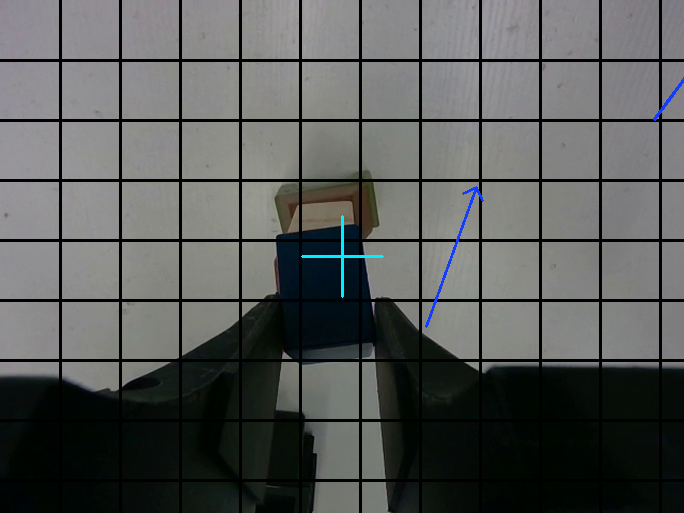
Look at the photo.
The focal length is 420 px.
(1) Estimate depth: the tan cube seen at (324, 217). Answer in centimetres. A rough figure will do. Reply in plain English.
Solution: I'd say 20 cm.
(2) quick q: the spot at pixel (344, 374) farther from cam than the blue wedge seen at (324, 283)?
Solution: yep
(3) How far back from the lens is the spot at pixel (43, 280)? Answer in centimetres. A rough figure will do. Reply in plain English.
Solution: Maybe 30 cm.
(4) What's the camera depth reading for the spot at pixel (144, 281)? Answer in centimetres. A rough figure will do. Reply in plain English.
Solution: The camera is 30 cm from the spot at pixel (144, 281).
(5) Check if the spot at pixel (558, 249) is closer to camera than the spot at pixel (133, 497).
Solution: nope
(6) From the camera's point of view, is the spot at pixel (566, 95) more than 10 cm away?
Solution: yep
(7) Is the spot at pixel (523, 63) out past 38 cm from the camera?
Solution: nope
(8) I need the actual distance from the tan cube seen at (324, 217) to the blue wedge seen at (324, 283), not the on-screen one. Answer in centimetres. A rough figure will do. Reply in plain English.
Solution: About 7 cm.
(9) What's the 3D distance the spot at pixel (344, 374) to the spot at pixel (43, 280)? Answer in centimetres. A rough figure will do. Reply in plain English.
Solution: roughly 24 cm
